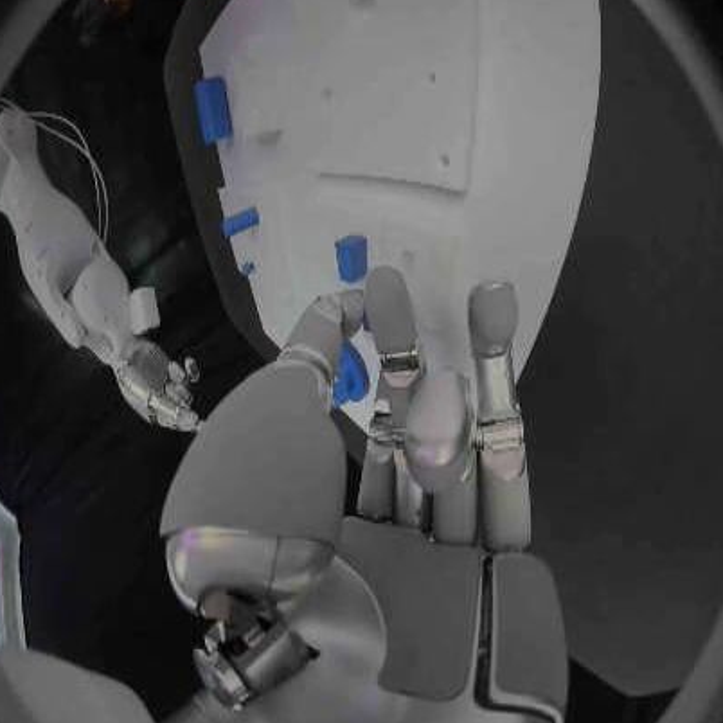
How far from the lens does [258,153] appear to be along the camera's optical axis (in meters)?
0.195

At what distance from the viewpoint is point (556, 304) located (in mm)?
101

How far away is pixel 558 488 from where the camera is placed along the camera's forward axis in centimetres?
13.9

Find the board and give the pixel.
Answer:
(457, 110)

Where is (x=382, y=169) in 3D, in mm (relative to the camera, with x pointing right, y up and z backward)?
(12, 86, -124)

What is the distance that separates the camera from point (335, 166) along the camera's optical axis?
145 millimetres

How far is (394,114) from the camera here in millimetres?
102

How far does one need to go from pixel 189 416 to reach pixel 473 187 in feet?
1.174

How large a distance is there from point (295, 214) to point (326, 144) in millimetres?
71

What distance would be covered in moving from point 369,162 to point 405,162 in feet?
0.081

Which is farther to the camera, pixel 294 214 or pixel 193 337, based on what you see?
pixel 193 337

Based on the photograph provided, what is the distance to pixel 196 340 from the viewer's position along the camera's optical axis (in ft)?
3.842

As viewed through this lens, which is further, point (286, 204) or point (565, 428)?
point (286, 204)

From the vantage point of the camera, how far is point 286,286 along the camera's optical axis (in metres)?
0.269

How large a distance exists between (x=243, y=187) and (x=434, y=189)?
22.8cm

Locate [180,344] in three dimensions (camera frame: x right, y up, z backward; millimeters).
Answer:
(-967, 87, -1115)

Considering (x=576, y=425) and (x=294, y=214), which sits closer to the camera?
(x=576, y=425)

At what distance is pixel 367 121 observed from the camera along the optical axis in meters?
0.114
